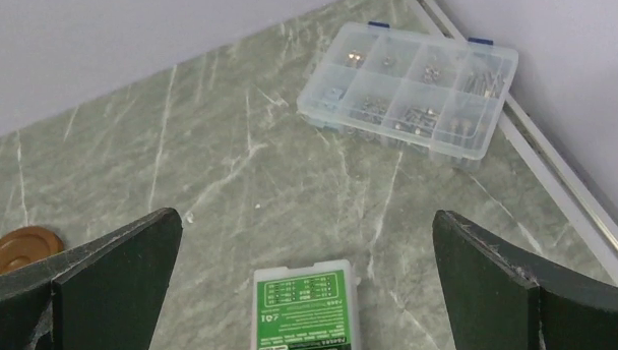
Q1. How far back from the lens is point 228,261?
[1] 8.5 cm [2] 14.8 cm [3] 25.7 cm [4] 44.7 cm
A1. 4

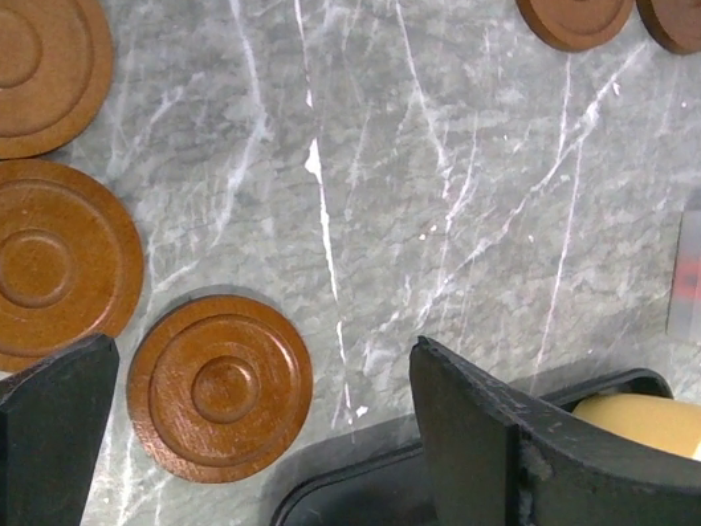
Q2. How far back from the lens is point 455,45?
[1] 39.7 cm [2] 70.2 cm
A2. 1

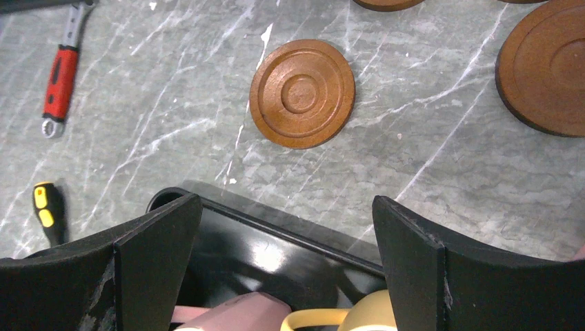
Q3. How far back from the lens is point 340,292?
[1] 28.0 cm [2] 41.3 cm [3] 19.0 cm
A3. 1

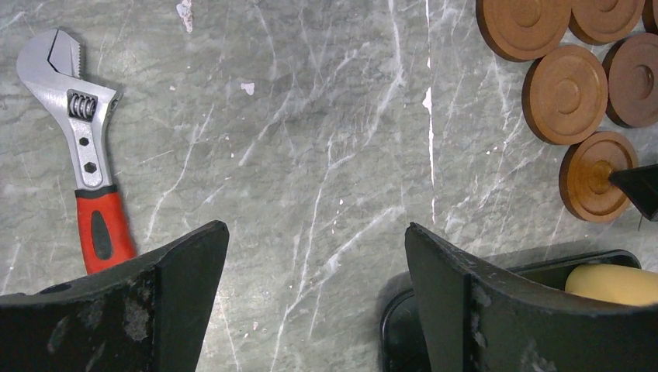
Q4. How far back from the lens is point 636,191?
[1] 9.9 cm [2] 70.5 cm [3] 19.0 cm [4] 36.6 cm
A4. 4

